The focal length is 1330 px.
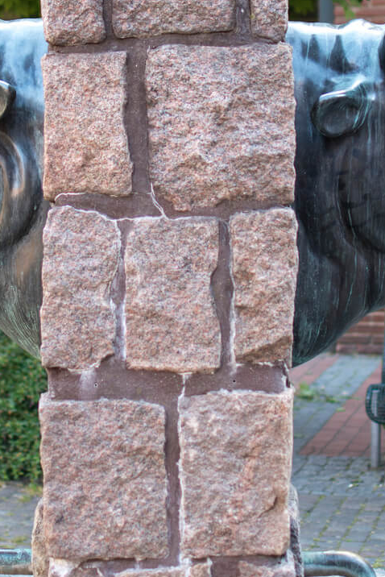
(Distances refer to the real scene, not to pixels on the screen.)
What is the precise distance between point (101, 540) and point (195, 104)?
3.24 feet

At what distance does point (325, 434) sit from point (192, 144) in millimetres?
5865

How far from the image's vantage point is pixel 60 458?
9.68ft

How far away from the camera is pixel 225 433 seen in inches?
117

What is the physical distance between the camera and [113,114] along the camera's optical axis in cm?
291

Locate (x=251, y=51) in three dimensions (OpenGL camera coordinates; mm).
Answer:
(131, 523, -2917)

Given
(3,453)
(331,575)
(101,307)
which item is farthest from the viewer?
(3,453)

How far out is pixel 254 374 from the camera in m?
2.98

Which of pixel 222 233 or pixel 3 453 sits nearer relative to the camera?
pixel 222 233

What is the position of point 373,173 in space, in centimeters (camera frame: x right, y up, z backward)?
(45, 29, -332)

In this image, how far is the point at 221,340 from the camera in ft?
9.73

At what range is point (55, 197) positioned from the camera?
2.94 m

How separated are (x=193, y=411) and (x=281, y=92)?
2.40 ft

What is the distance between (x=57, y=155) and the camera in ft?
9.59

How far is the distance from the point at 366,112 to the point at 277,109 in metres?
0.41

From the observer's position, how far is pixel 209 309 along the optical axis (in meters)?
2.94

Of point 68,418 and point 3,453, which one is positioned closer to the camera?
point 68,418

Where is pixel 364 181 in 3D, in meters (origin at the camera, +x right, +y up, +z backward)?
(0.43, 0.27, -3.32)

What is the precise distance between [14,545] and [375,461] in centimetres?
256

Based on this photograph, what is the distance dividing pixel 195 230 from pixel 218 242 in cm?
6

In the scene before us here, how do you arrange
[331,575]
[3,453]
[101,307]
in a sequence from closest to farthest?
[101,307]
[331,575]
[3,453]

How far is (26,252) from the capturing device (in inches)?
132

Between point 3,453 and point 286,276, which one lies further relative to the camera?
point 3,453
